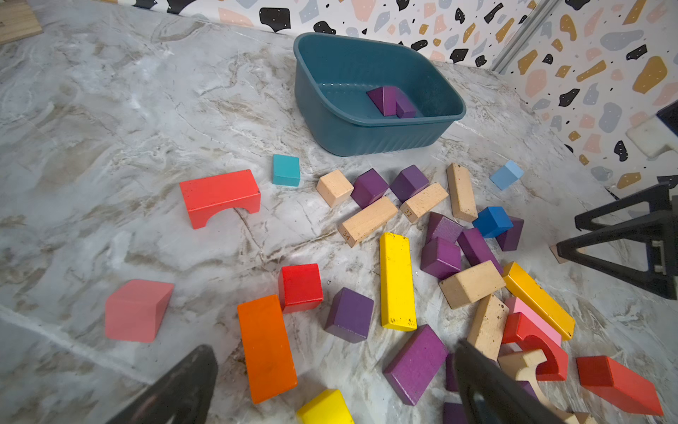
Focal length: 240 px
**Question:** Measuring each object's horizontal distance from the right edge of the image, which is farther, the purple bar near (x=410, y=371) or the orange block near (x=272, y=373)?
**Answer:** the orange block

**Question:** Which fits the blank to make this true, closer to or farther from: 'the orange block near (x=272, y=373) is ___ the camera than the bright blue wooden cube near (x=286, y=164)'?
**Answer:** closer to

**Question:** Suppose the bright blue wooden cube near (x=286, y=164) and the orange block near (x=272, y=373) were shifted, keeping their distances from the camera, so it looked straight through both. Which would be in front, the bright blue wooden cube near (x=286, y=164) or the orange block near (x=272, y=373)?
**Answer:** the orange block

**Question:** Which side of the orange block near (x=272, y=373), left or right in the camera view, faces away from the purple bar?
**Answer:** left

